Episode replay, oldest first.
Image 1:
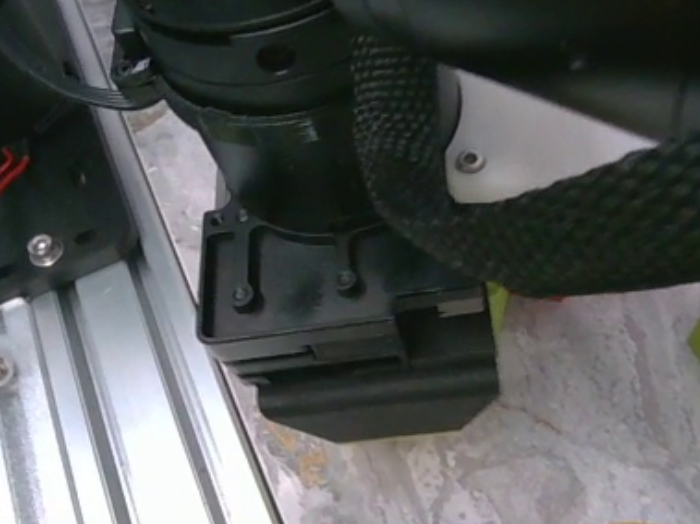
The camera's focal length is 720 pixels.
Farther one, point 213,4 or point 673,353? point 673,353
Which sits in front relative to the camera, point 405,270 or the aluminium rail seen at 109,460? point 405,270
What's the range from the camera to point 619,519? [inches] 8.3
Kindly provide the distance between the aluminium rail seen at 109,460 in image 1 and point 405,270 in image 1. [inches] 5.7
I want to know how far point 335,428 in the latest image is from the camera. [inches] 7.6
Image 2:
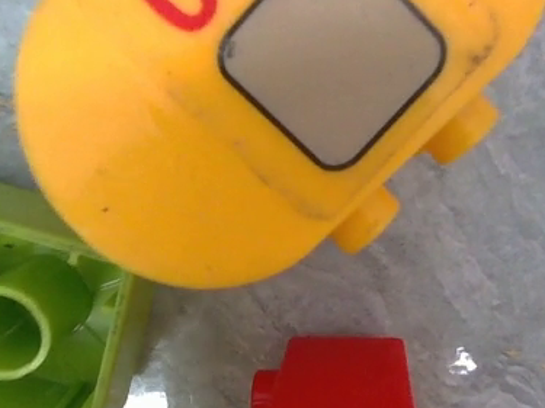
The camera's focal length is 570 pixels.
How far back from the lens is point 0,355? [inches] 3.1
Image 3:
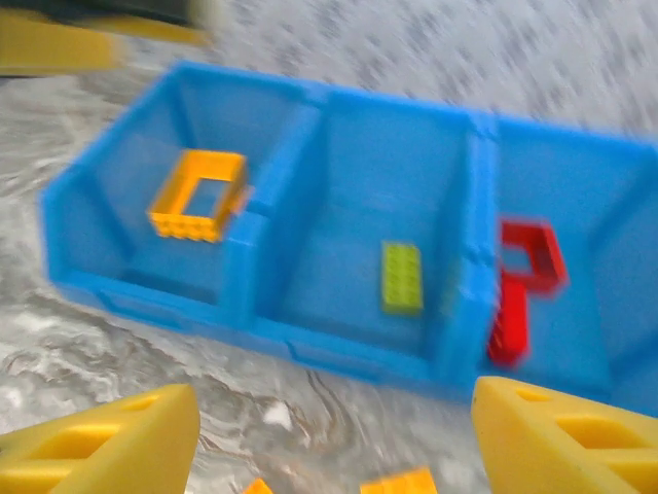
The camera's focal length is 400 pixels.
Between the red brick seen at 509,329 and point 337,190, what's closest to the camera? red brick seen at 509,329
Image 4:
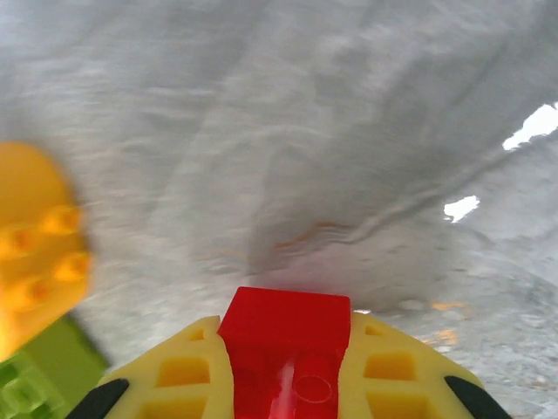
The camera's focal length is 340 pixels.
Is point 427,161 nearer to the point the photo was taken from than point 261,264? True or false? true
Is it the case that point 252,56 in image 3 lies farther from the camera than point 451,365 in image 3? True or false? true
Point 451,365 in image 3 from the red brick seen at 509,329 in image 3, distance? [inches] 3.3
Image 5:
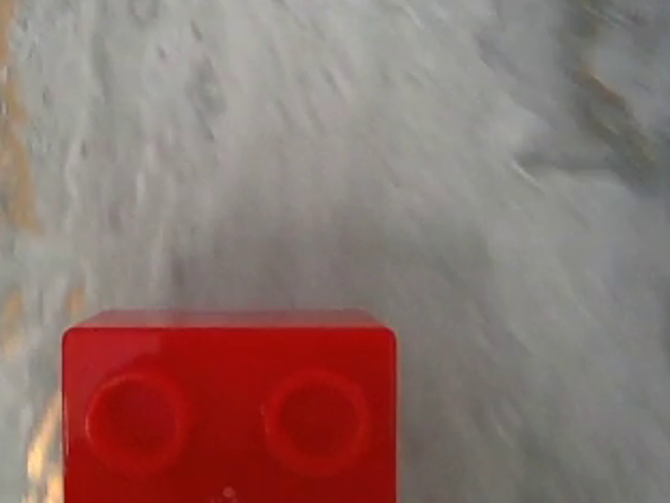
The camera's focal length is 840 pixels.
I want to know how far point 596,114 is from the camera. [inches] 4.5
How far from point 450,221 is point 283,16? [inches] 1.4
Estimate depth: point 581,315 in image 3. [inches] 14.1
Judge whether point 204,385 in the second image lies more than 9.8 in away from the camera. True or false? false
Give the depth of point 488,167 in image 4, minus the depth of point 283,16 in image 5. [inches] -1.2
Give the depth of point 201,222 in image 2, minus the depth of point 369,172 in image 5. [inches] -1.9
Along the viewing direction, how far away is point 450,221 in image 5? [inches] 4.5
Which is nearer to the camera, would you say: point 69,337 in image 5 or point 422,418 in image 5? point 69,337 in image 5
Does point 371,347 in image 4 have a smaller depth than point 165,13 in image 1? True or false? true
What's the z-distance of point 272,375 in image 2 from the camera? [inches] 3.4
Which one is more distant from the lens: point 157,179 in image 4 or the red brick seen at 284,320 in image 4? point 157,179 in image 4
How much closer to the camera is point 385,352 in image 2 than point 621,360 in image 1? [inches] 5.9
